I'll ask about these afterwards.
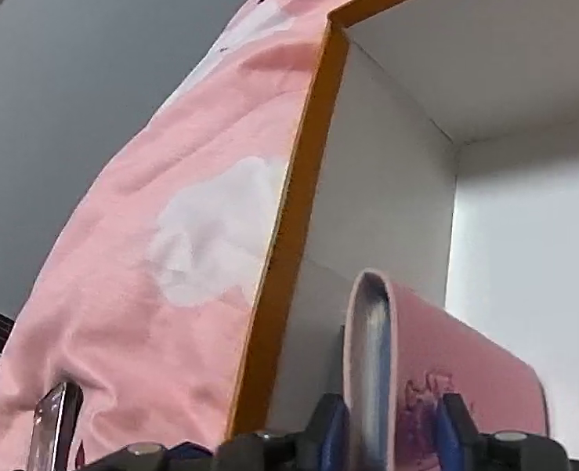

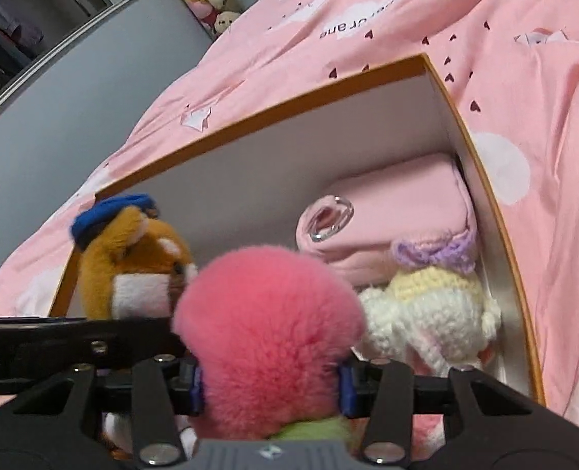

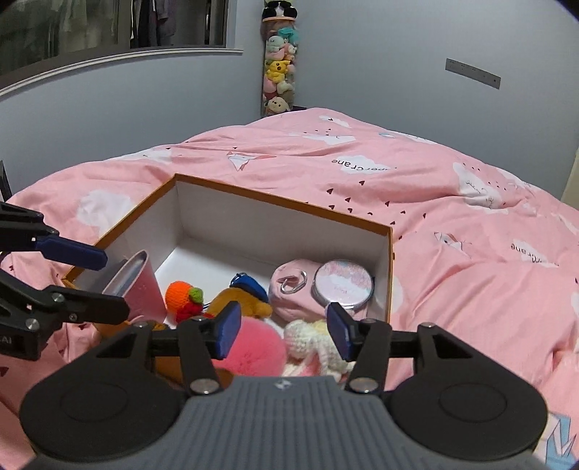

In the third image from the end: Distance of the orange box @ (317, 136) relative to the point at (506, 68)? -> 10.0 cm.
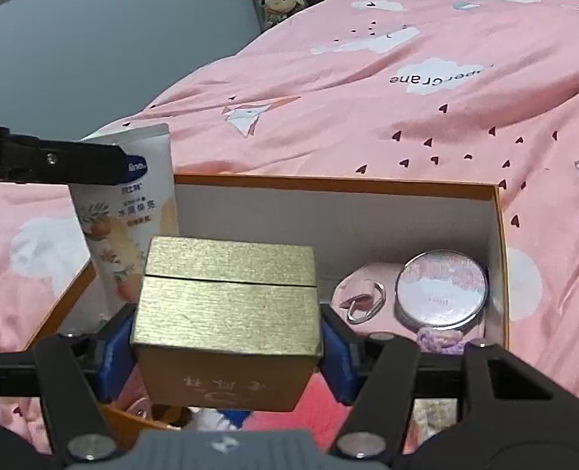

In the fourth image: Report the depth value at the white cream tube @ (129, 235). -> 21.6 cm.
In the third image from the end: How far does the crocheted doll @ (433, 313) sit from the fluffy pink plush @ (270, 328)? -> 8.4 cm.
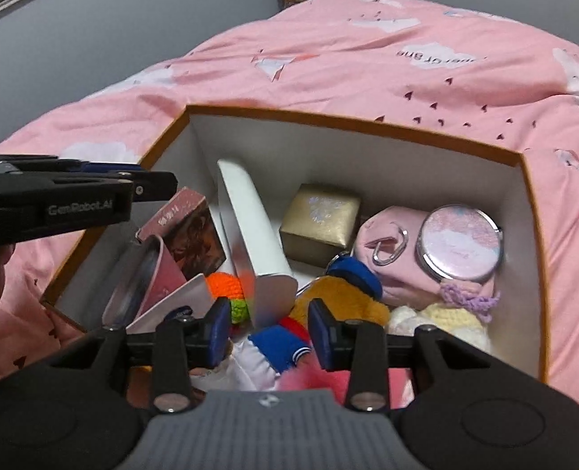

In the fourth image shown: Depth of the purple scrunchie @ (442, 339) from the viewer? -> 28.4 cm.
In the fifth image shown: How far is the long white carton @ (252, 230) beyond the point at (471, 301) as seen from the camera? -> 3.9 cm.
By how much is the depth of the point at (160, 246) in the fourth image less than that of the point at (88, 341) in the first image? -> 16.3 cm.
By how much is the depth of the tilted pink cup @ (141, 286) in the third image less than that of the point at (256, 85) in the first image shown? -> 17.8 cm.
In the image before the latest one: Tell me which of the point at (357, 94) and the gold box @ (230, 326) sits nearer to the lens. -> The gold box @ (230, 326).
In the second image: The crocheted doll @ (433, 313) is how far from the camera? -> 15.4 cm.
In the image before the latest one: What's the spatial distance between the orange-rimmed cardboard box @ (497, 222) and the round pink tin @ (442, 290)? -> 6.8 cm.
